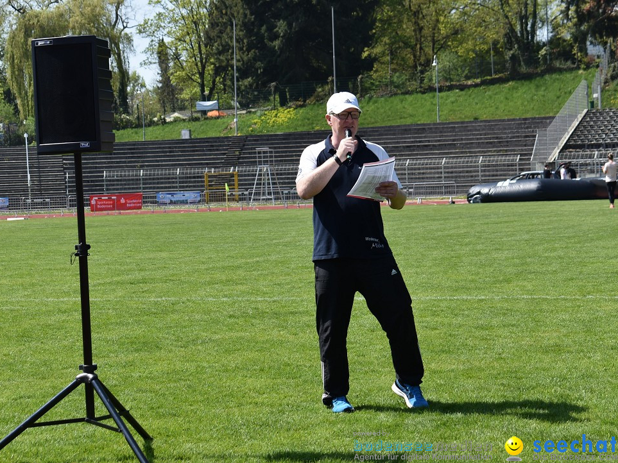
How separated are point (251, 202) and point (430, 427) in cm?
3939

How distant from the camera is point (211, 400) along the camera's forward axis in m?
5.74

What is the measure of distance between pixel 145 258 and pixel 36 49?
1136 cm

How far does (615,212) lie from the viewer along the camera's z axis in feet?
80.0

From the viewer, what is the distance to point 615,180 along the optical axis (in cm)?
2686

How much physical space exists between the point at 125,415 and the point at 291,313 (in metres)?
4.53

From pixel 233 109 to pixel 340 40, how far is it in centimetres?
1393

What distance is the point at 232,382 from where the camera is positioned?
6229mm

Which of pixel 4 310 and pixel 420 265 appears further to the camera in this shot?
pixel 420 265

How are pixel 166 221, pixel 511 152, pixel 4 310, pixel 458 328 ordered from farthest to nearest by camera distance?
pixel 511 152, pixel 166 221, pixel 4 310, pixel 458 328

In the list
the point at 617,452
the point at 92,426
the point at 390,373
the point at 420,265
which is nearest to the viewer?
the point at 617,452

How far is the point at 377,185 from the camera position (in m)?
5.13

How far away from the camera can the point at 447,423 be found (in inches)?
199

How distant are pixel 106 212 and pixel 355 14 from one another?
36.0 m

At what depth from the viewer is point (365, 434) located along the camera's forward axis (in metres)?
4.93

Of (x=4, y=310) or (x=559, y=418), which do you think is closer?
(x=559, y=418)

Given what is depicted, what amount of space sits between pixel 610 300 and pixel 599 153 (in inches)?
1506

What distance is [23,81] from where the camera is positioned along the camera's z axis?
57.9m

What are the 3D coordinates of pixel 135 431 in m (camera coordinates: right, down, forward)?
(-1.09, 1.26, 5.02)

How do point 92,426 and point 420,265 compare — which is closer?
point 92,426

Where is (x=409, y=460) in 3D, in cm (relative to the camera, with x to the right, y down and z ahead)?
(56, 127, 445)

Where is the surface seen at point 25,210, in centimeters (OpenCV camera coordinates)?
(-1616, -123, 4562)

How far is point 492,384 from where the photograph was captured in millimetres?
5936
